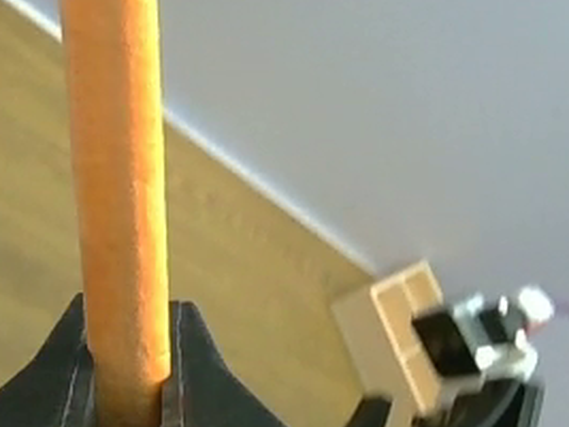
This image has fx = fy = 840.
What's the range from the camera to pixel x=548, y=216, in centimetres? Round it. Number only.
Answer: 96
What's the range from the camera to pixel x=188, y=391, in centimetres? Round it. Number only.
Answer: 10
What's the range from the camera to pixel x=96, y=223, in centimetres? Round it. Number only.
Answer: 9
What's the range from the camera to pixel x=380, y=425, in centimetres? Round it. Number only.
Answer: 47
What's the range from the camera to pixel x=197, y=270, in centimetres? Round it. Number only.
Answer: 76
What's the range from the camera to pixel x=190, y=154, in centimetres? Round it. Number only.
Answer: 83
